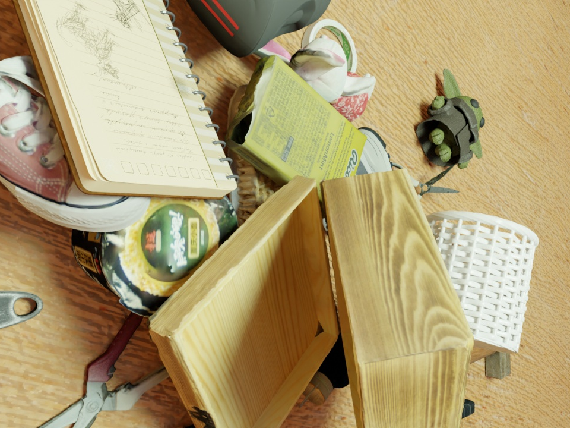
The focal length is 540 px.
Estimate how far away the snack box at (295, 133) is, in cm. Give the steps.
Endpoints: (250, 78), (355, 174)
Real span: about 16.7 cm
Span in the image = sqrt((355 - 250)^2 + (174 - 78)^2) = 142 px
Distance = focal length * real span / span in the image = 540 * 16.7 / 142 = 63.5 cm
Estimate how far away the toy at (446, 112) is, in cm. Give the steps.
Endpoints: (446, 68), (446, 166)
Real span: about 17.2 cm
Span in the image = 166 - 68 = 98 px
Distance = focal length * real span / span in the image = 540 * 17.2 / 98 = 94.8 cm
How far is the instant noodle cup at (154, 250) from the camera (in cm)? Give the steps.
Endpoints: (121, 304), (227, 199)
Real span: about 14.5 cm
Span in the image = sqrt((227 - 121)^2 + (304 - 199)^2) = 149 px
Distance = focal length * real span / span in the image = 540 * 14.5 / 149 = 52.6 cm
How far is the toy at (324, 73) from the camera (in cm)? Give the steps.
Endpoints: (269, 42), (364, 111)
Real span: about 14.8 cm
Span in the image = sqrt((364 - 269)^2 + (111 - 42)^2) = 117 px
Distance = focal length * real span / span in the image = 540 * 14.8 / 117 = 68.3 cm
